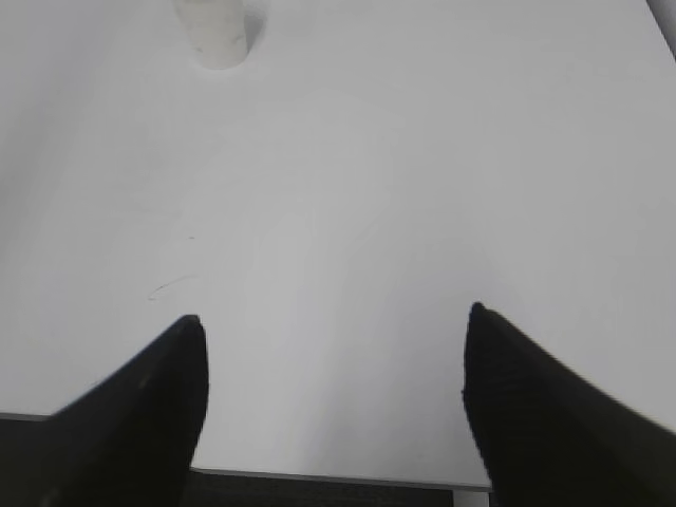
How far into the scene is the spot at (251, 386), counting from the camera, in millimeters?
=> ~335 mm
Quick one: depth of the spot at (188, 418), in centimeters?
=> ~10.6 cm
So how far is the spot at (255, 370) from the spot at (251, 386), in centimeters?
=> ~1.0 cm
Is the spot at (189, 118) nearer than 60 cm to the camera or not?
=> Yes
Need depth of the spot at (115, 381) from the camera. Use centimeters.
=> ~8.8 cm
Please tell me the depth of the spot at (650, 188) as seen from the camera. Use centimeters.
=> ~41.5 cm
